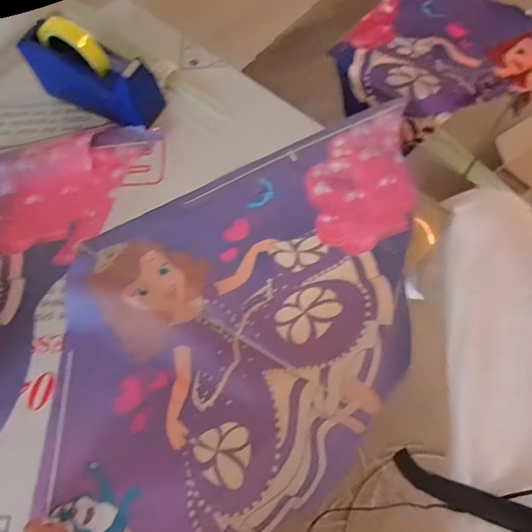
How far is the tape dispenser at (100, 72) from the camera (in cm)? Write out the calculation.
Edges: (22, 36), (159, 115)
True size ≈ 23.7 cm
Apparent size = sqrt((159 - 22)^2 + (115 - 36)^2) = 158 px
Focal length ≈ 410 px
Distance from the camera = focal length * true size / apparent size = 410 * 23.7 / 158 = 61.5 cm
